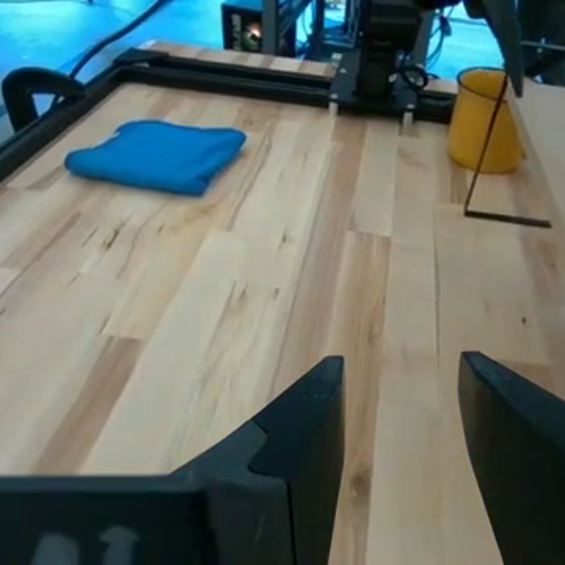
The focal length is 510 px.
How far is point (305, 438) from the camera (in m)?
0.068
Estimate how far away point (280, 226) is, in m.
0.509
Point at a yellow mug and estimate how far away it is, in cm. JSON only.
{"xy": [482, 80], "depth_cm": 62.0}
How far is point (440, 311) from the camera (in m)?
0.444
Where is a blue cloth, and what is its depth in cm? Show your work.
Position in the image: (162, 156)
Endpoints: (88, 149), (228, 164)
Span in pixels = √((228 - 88)² + (164 - 149)²) = 141 px
Physical span ≈ 15.2 cm
Distance from the camera = focal length × physical span / span in pixels = 510 × 15.2 / 141 = 55.0 cm
